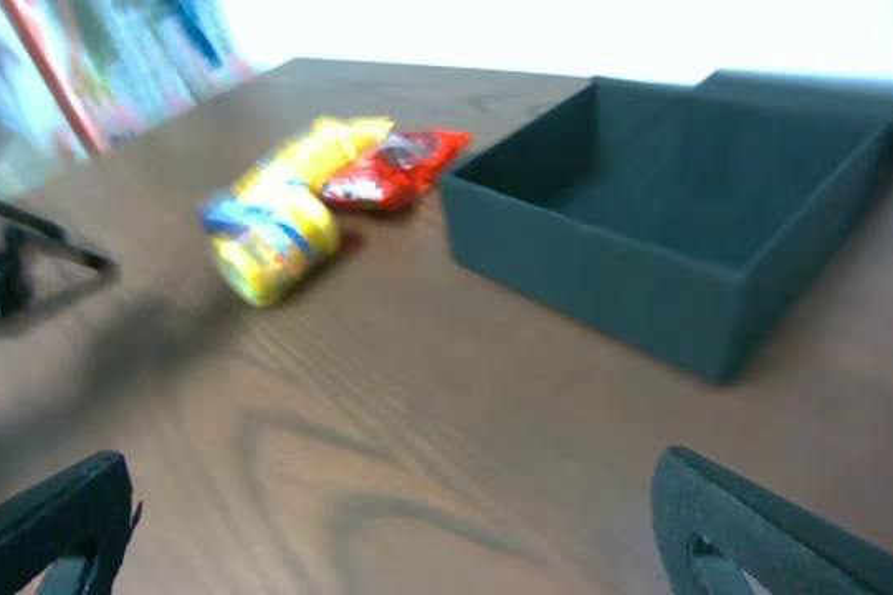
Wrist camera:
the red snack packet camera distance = 48 cm
